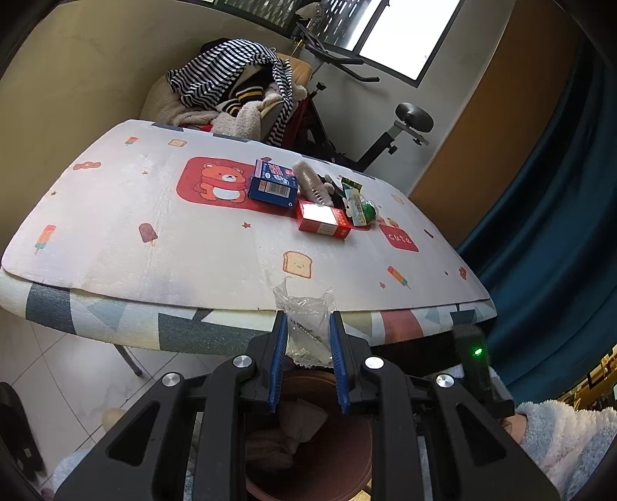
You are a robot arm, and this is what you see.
How far away does the brown round bin at (347,455) sit from the point where this was shot? A rough figure will do. about 13 in
Under 25 in from the camera, the blue box at (273,184)? Write 1 for yes and 0 for no. 1
Is the distance from the camera to the red box at (323,220) greater than the distance to the table at (116,231)? Write 1 for yes and 0 for no. 1
The spot at (277,348) vs the exercise bike at (376,150), which is nearer the lens? the spot at (277,348)
what is distance between the blue box at (273,184) and the brown round bin at (347,455)
A rough figure will do. about 21 in
Depth of the spot at (110,326) from the viewer? A rough figure will do. about 6 in
